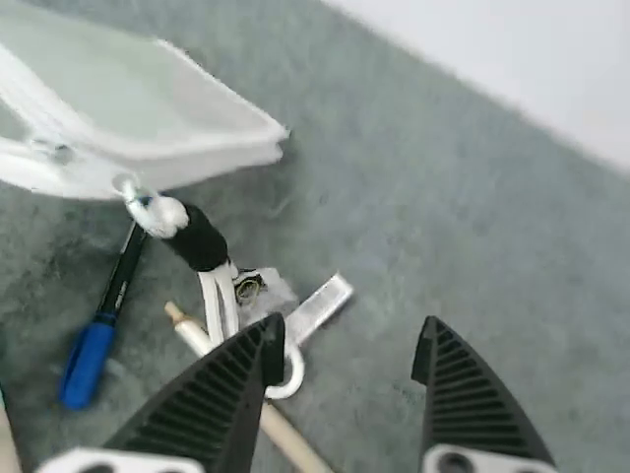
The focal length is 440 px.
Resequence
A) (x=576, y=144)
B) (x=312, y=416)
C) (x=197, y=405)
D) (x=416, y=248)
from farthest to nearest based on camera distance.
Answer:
(x=576, y=144) → (x=416, y=248) → (x=312, y=416) → (x=197, y=405)

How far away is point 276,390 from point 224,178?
135 millimetres

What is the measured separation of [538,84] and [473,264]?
0.175m

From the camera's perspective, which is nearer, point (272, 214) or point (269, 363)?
point (269, 363)

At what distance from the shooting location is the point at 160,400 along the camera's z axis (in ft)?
0.286

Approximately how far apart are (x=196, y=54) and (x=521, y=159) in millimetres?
265

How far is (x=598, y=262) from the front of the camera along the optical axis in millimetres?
322

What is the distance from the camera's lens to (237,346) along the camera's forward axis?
4.30 inches

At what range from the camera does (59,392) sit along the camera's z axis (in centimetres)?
21.3

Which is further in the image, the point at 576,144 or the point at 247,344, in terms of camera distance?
the point at 576,144

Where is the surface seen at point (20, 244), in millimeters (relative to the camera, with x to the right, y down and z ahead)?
(-163, 4, 239)

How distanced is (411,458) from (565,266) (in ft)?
0.575

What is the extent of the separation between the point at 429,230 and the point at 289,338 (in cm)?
12.2

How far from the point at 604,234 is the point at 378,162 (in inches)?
7.14

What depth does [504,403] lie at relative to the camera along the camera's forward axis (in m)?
0.088

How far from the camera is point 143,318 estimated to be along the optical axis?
236mm

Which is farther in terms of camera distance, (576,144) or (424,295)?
(576,144)

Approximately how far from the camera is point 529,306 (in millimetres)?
290

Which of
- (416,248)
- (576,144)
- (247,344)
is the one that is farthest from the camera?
(576,144)

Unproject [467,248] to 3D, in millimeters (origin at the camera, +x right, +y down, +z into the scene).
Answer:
(96, 8, 300)

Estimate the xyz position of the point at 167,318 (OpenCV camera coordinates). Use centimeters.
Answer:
(-8.4, 4.4, 23.8)

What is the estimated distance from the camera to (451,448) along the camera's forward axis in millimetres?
73

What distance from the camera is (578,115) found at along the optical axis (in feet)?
1.190
